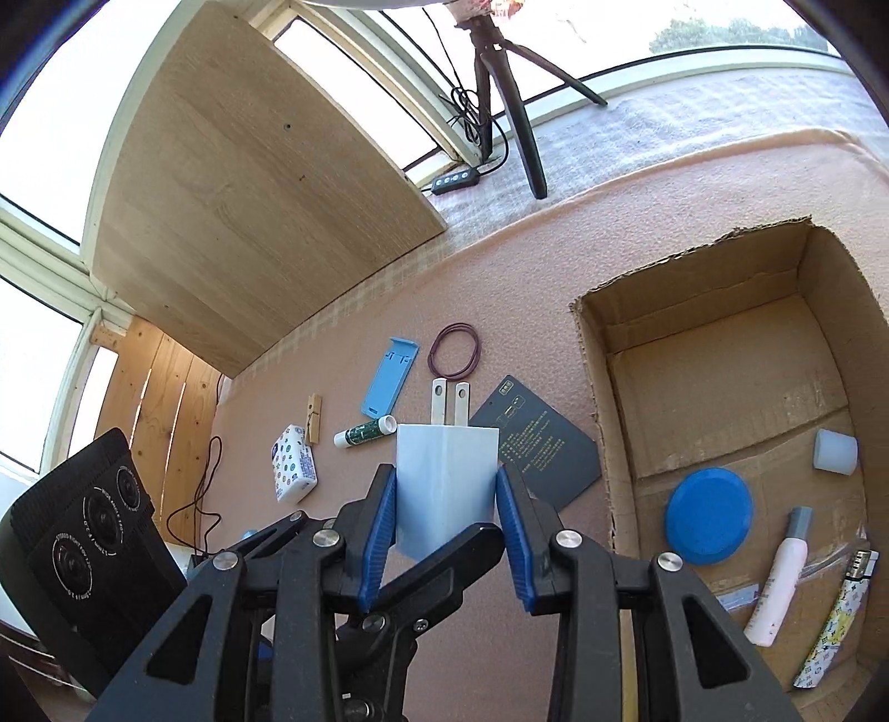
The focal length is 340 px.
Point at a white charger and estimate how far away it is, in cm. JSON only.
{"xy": [444, 477], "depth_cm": 10.5}
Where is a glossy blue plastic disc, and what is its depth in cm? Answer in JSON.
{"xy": [709, 515], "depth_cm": 12.3}
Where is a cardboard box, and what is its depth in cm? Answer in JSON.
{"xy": [595, 389], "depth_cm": 14.2}
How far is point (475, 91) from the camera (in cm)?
26.6
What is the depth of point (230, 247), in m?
0.370
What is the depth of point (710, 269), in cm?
13.3
